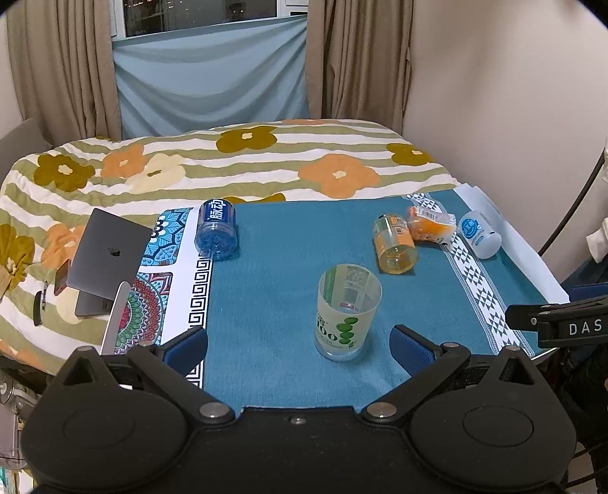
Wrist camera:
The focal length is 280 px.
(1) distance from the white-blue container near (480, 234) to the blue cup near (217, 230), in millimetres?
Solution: 435 millimetres
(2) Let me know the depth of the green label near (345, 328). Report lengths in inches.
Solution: 10.6 inches
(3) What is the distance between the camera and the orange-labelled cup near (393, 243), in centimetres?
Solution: 38.0 centimetres
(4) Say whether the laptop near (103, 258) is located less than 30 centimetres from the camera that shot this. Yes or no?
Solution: no
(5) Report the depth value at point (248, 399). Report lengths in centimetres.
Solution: 29.3 centimetres
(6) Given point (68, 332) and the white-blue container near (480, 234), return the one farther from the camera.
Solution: point (68, 332)
